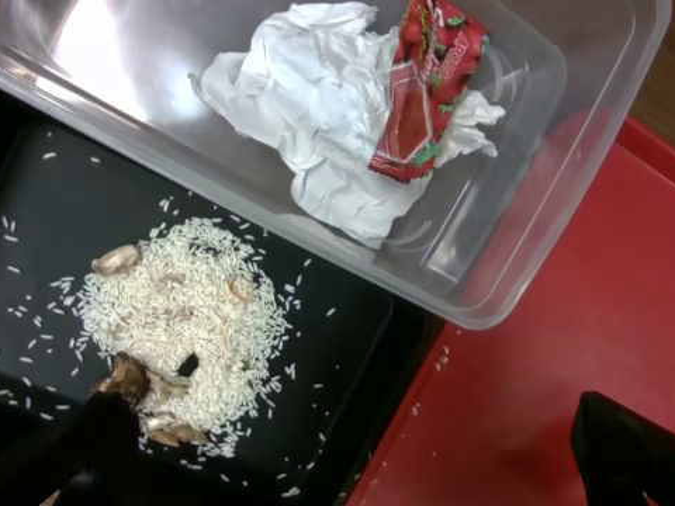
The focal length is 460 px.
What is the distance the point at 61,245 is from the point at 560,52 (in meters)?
0.335

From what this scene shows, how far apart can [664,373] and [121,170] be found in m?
0.418

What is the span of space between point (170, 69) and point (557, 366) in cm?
33.1

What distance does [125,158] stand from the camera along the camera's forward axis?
275mm

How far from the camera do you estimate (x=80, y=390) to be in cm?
28.8

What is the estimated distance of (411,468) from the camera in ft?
1.070

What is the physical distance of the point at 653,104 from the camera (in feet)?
1.047

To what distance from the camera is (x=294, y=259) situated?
0.967 feet

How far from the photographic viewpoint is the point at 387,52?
0.846 feet

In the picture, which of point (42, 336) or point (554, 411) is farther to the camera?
point (554, 411)

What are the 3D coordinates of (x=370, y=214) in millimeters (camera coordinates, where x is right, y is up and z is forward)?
(20, 23, 275)

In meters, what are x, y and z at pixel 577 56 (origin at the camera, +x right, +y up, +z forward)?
(0.155, 0.126, 0.286)

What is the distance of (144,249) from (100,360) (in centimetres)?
7.5

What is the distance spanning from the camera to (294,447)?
0.314 m

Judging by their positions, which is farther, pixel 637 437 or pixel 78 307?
pixel 78 307

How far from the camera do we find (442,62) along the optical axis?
0.866 ft

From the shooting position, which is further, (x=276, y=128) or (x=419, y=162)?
(x=276, y=128)

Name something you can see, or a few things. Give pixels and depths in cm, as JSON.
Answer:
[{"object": "red snack wrapper", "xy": [422, 86], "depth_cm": 24.3}, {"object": "white napkin", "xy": [314, 114], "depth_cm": 26.2}]
